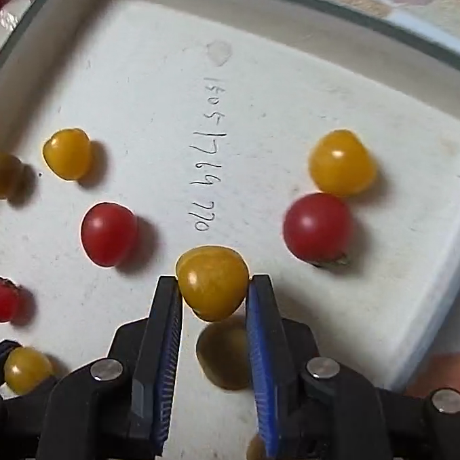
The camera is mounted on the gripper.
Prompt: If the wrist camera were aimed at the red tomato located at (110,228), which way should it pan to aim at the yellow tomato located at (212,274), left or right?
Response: Right.

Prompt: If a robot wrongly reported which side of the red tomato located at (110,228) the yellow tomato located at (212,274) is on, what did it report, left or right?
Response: Left.

